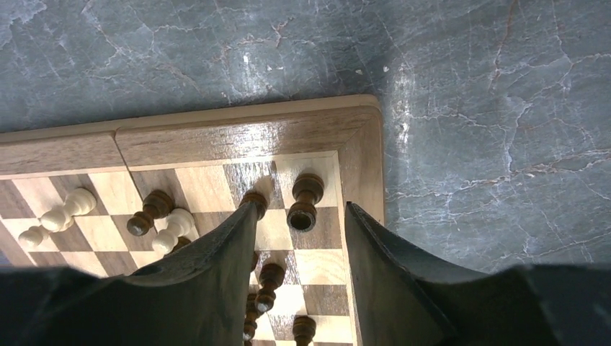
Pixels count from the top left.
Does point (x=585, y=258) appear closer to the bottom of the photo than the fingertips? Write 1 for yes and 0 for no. 1
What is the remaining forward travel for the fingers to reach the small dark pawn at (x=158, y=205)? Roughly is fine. ~2 cm
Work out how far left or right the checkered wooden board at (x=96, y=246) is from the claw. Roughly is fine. 14 cm left
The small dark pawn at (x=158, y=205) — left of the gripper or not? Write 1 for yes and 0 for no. 1
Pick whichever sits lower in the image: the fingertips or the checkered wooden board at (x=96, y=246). the checkered wooden board at (x=96, y=246)
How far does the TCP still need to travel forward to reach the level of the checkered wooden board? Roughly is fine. ~2 cm
